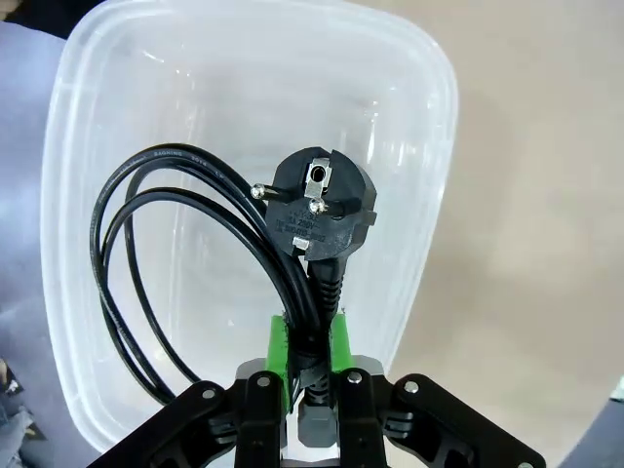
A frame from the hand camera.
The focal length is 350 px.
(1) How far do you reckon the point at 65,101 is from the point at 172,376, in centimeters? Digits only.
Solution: 26.5
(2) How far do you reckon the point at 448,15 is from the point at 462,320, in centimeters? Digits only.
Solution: 25.1
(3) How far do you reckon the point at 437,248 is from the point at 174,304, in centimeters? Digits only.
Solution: 22.8
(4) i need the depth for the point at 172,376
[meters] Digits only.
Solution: 0.314
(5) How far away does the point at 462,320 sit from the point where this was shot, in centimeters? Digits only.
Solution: 28.3
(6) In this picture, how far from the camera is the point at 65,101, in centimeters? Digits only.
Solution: 15.7
